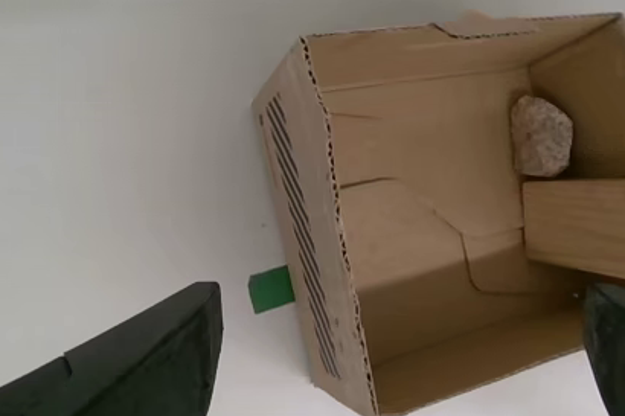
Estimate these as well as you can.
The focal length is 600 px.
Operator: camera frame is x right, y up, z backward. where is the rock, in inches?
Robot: 5.8, 2.4, -17.6
